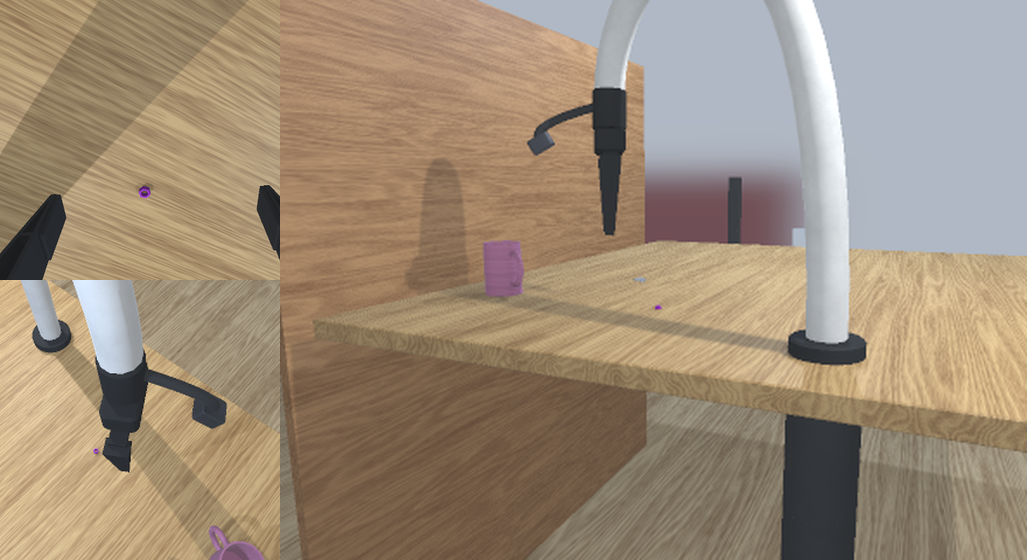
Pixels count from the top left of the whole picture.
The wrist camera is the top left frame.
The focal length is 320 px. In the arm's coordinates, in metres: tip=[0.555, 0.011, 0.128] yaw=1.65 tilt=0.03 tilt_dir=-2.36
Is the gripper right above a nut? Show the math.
Nut: pixel (144, 189)
Spot straight below the gripper: (162, 111)
Gap right in the picture ≈ -0.019 m
Gap up in the picture ≈ -0.073 m
Picture right, in the arm's axes = (cos(yaw), sin(yaw)) = (cos(1.65), sin(1.65)) = (-0.079, 0.997)
Picture up, in the arm's axes = (-sin(yaw), cos(yaw)) = (-0.997, -0.079)
Move = gap right × picture right + gap up × picture up = -0.019 × (-0.079, 0.997) + (-0.073) × (-0.997, -0.079) = (0.074, -0.013) m
Goal = tip + move = (0.555, 0.011) + (0.074, -0.013) = (0.629, -0.002) m
Length of the move = √(0.074² + (-0.013)²) = 0.075 m
Lined up (within 0.02 m)? 0.075 ≥ 0.02, so no
